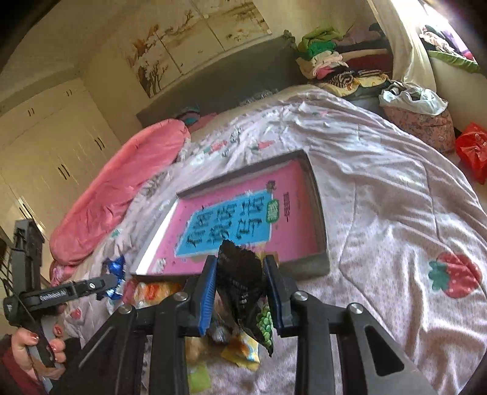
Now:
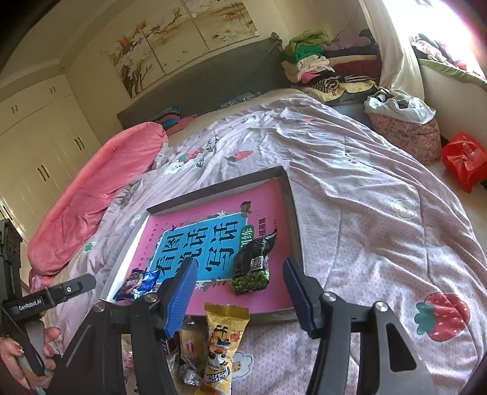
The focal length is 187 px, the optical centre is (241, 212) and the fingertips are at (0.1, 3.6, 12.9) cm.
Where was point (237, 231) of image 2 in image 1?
[264, 205]
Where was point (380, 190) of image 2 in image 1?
[389, 166]
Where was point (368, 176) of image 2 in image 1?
[379, 156]
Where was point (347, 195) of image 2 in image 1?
[360, 171]
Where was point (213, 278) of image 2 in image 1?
[242, 243]
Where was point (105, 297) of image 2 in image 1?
[134, 272]
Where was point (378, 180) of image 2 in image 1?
[388, 158]
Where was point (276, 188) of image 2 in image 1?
[298, 168]
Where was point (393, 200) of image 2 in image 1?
[401, 173]
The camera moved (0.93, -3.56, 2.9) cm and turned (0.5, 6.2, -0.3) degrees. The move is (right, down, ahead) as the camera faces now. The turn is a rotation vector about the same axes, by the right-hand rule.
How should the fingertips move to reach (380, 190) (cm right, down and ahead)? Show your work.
Same point in image 1: (389, 166)
Lens distortion: too large to triangulate
Depth by eye ≈ 19.8 cm
Right of the camera ≈ 18.4 cm
Down from the camera ≈ -2.9 cm
Offset = (right, down, depth) − fingertips = (18.4, -2.9, 19.8) − (0.1, 3.6, 12.9) = (18.3, -6.5, 6.9) cm
Between the fingers? no
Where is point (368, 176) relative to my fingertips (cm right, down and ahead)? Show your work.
Same point in image 1: (379, 156)
Lens distortion: too large to triangulate
Depth by eye ≈ 22.5 cm
Right of the camera ≈ 18.7 cm
Down from the camera ≈ -5.2 cm
Offset = (right, down, depth) − fingertips = (18.7, -5.2, 22.5) − (0.1, 3.6, 12.9) = (18.6, -8.8, 9.6) cm
Between the fingers? no
